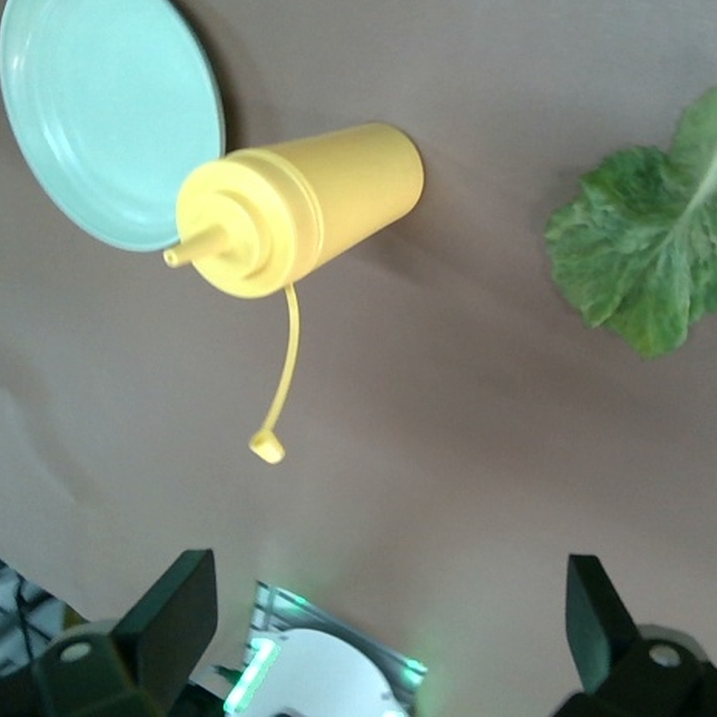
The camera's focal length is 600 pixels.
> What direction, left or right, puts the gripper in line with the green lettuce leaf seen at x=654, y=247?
right
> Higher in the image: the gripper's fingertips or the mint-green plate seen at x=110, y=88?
the mint-green plate seen at x=110, y=88
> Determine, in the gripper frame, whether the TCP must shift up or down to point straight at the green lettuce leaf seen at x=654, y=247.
up
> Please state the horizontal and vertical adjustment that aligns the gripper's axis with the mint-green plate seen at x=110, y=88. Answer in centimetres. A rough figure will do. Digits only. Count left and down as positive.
[23, -22]
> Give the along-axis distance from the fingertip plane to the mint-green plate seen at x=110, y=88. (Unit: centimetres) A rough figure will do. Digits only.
31
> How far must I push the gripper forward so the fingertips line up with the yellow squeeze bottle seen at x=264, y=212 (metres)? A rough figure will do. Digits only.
0.10
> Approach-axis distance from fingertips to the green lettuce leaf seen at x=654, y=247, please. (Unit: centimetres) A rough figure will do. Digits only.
19
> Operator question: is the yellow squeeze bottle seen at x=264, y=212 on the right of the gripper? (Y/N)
N
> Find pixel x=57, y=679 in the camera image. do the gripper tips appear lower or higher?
higher
